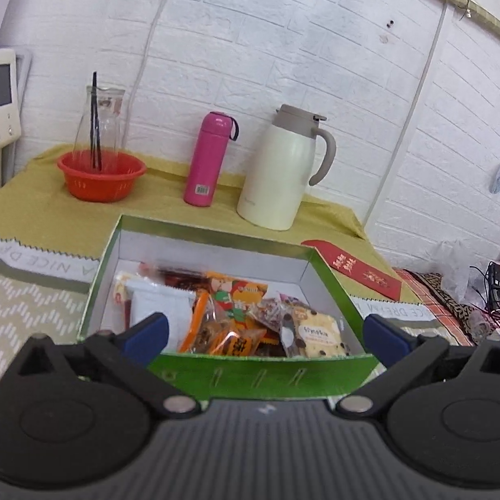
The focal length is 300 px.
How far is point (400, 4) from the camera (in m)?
0.538
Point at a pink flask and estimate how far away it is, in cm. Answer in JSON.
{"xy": [206, 159], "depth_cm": 58.4}
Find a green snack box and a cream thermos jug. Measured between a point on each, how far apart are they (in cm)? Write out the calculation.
Green snack box: pixel (260, 371), depth ~ 22.9 cm
Cream thermos jug: pixel (285, 167), depth ~ 58.8 cm
Difference in the image plane ~ 25.6 cm
Depth difference = 58.8 - 22.9 = 35.9 cm
Total distance = sqrt(difference in the image plane**2 + depth difference**2) = sqrt(25.6**2 + 35.9**2) = 44.1 cm
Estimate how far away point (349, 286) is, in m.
0.518
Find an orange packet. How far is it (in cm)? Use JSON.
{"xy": [236, 343], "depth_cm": 24.2}
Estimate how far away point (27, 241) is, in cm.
32.2
